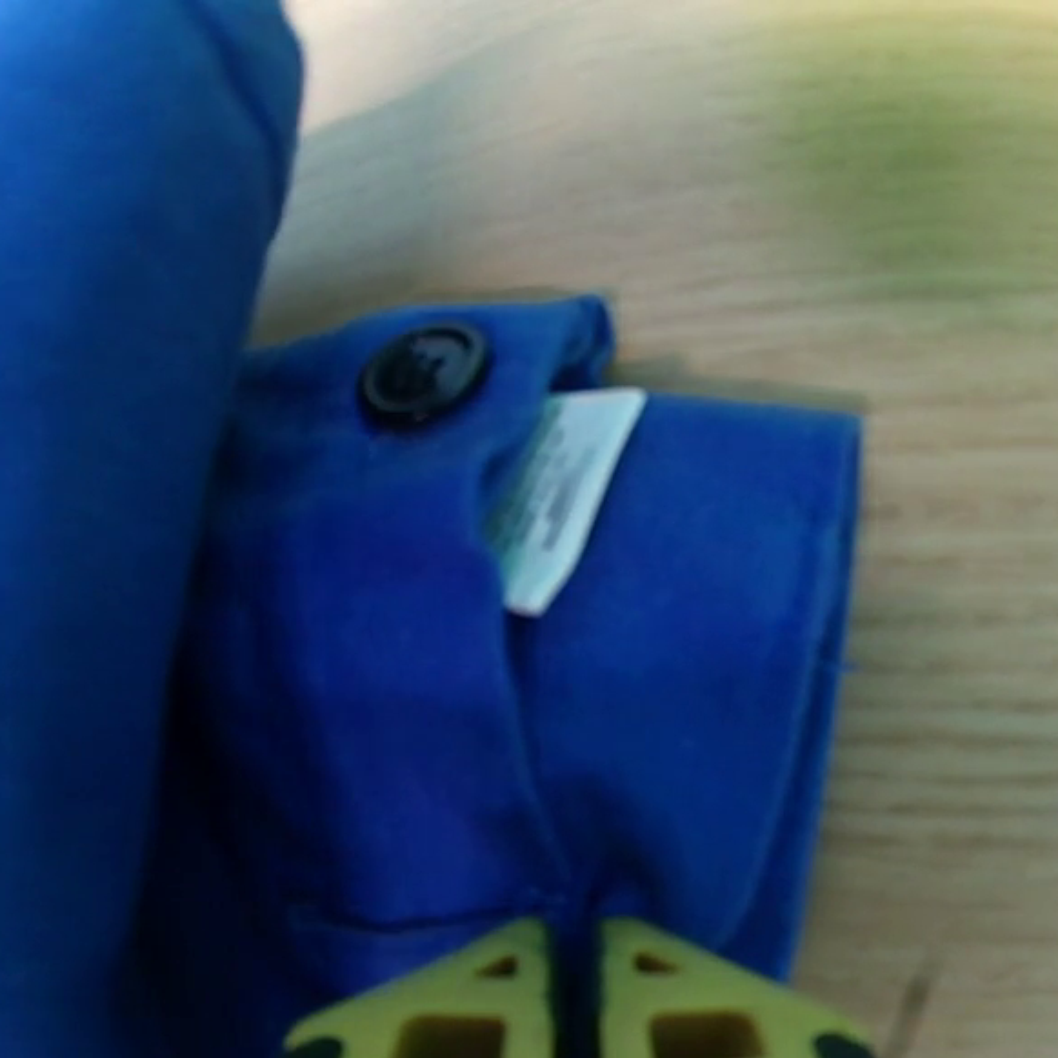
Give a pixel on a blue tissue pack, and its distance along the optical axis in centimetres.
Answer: I don't see a blue tissue pack.
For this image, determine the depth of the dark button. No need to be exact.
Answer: 11 centimetres, roughly.
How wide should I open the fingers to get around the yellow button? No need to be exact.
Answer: I can't answer that: there isn't a yellow button in the photo.
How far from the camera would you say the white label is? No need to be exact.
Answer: I'd say 10 centimetres.
